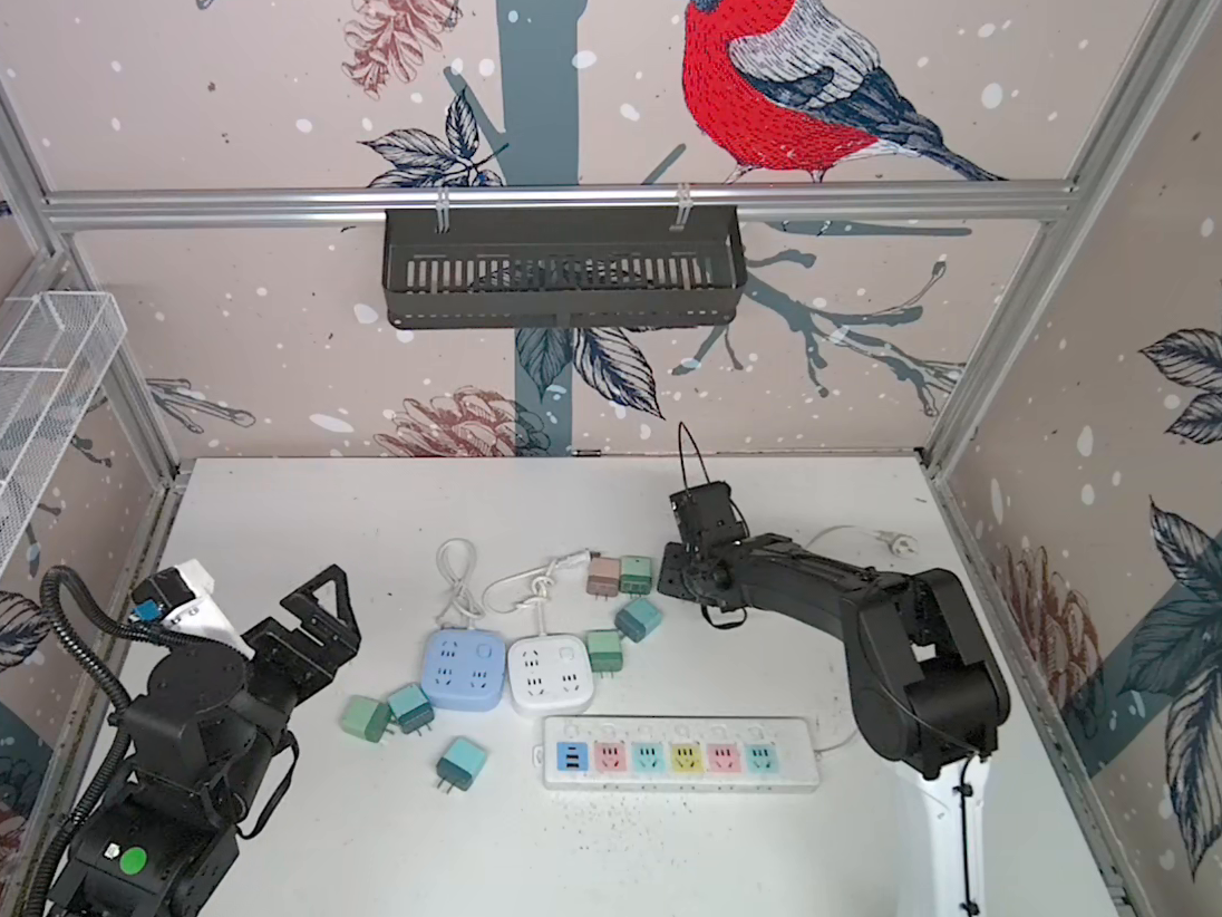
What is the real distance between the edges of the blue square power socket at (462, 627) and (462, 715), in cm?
10.7
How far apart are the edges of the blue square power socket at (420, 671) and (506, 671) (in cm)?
10.3
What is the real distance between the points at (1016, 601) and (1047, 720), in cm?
16.3
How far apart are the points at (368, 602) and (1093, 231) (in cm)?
98.7
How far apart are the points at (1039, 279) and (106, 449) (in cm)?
124.7
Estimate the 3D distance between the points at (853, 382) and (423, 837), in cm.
85.9
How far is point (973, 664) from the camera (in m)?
0.599
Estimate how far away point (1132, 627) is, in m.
0.869
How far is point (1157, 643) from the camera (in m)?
0.836
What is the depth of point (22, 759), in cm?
93.6
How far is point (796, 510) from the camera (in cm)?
120.3
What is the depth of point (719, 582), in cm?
81.6
